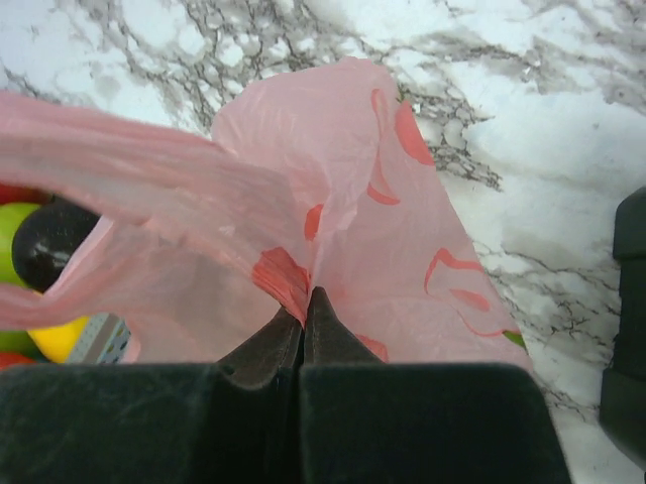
How far off is the dark avocado at (49, 247) from the surface at (70, 89)? -> 227 millimetres.
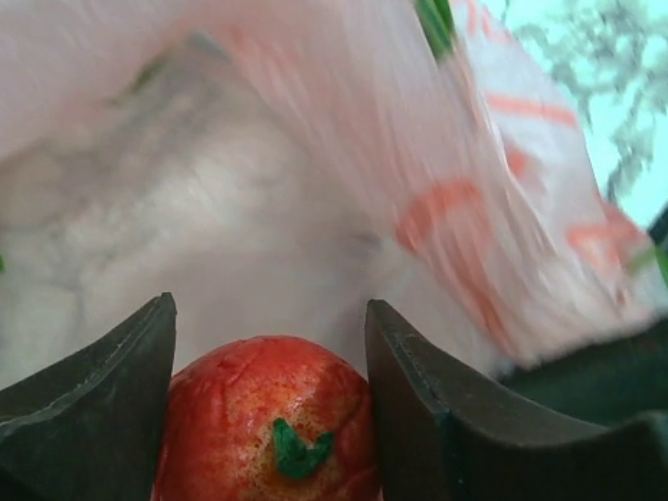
How far off is the surface at (91, 205) from the red fruit at (268, 459)? -> 173 millimetres.
